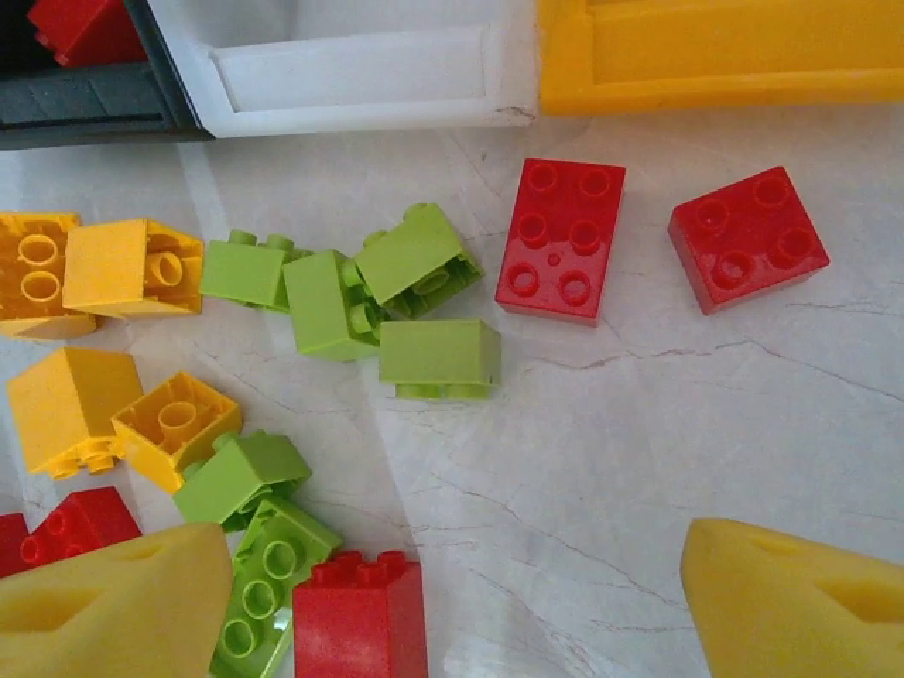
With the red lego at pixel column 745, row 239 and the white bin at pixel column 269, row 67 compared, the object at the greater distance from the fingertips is the white bin.
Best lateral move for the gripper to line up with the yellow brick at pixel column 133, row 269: left.
